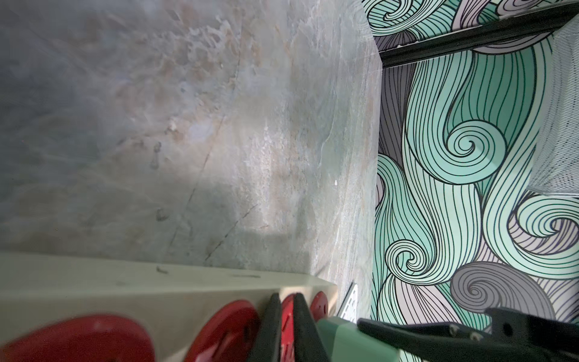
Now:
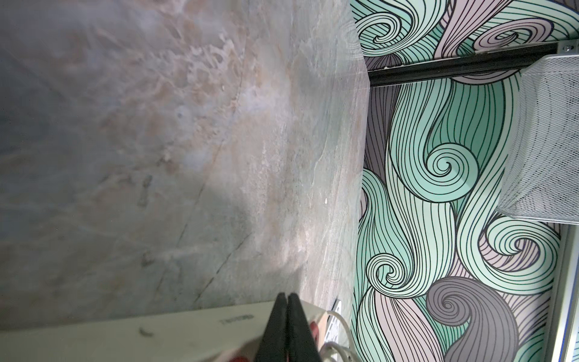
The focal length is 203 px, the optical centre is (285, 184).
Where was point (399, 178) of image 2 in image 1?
[417, 161]
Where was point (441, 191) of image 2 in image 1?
[464, 172]
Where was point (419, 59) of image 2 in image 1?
[435, 32]
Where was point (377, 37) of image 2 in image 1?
[387, 14]
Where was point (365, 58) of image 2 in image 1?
[376, 38]
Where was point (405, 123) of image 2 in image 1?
[423, 102]
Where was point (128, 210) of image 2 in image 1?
[142, 171]
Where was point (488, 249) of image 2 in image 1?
[520, 231]
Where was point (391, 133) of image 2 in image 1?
[407, 114]
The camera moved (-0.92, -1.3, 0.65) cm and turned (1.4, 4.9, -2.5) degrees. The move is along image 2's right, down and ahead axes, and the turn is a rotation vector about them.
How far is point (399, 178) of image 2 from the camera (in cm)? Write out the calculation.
In image 1: (417, 161)
Lens distortion: small
With the camera's turn undone = (417, 161) rotated by (-1.4, -4.9, 2.5) degrees = (394, 172)
Parallax in y = 172 - 178 = -6 px, too small to triangulate
Depth ≈ 54.4 cm
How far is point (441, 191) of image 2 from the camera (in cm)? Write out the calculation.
In image 1: (464, 172)
Lens distortion: small
With the camera's turn undone = (464, 172) rotated by (-1.4, -4.9, 2.5) degrees = (435, 185)
Parallax in x = 435 - 441 = -6 px, too small to triangulate
Depth ≈ 50.6 cm
